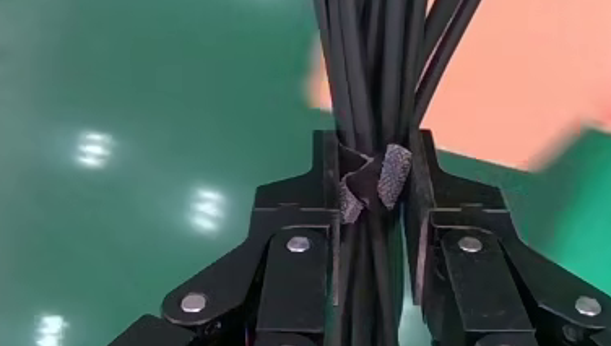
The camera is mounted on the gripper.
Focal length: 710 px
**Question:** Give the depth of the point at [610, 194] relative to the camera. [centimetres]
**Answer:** ~44 centimetres

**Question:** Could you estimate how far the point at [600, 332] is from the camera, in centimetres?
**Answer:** ~10 centimetres

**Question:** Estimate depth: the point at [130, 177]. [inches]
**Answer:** ~33 inches

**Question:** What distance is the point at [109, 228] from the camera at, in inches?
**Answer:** ~34 inches

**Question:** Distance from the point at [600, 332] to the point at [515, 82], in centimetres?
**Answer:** ~36 centimetres

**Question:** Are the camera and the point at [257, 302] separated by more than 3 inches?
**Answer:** yep

